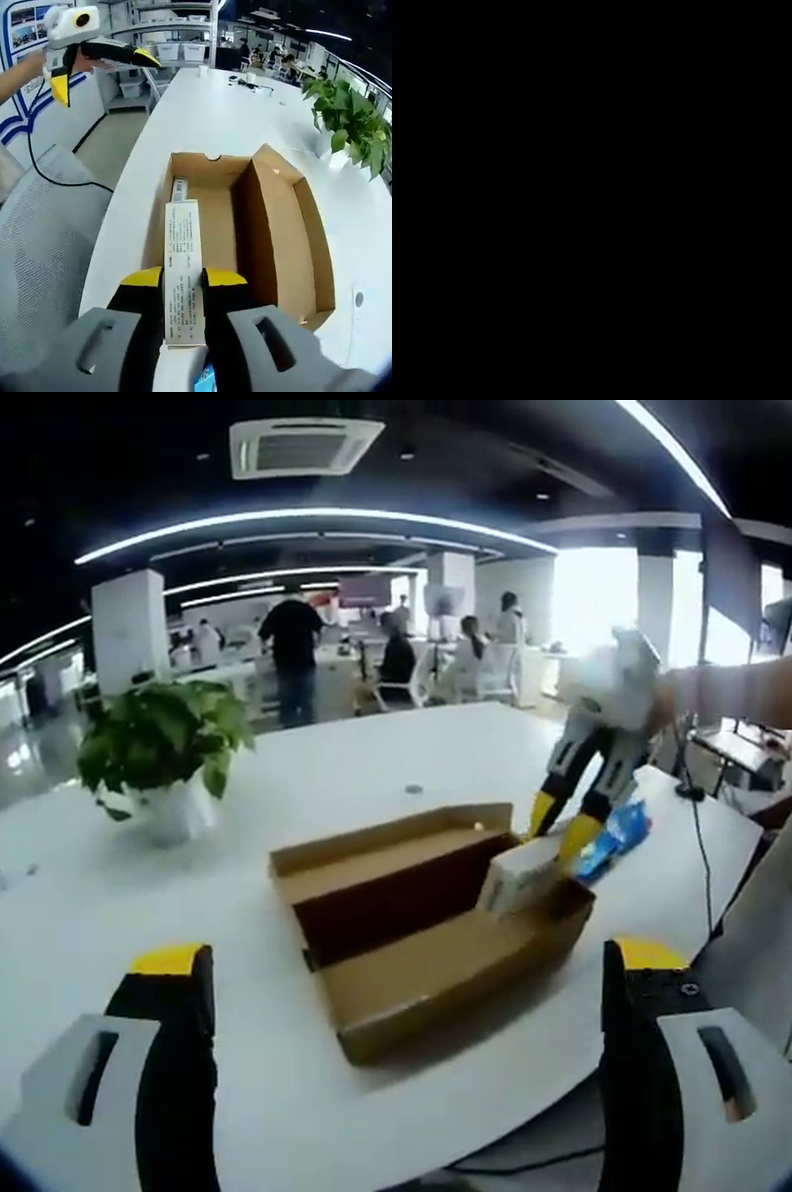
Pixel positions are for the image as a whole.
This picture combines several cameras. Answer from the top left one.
The distance between the lens and the surface at [104, 117] is 2062 mm.
The distance between the lens and the surface at [273, 161] is 317 mm.
The distance between the lens and the surface at [177, 54] is 1601 mm.
The distance between the lens and the surface at [62, 79] is 110 mm.
The distance between the lens and the surface at [118, 235] is 293 mm.
The distance between the lens and the surface at [88, 79] is 1406 mm.
